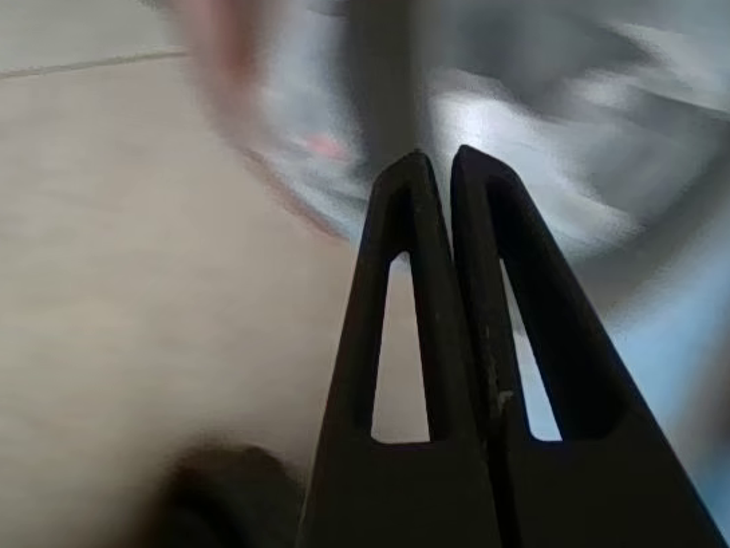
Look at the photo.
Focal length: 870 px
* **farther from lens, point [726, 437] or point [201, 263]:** Point [726, 437].
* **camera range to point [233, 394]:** 24.6 in.
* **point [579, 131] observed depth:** 11.9 in.
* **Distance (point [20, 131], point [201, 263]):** 6.0 in.
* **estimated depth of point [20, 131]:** 17.1 in.
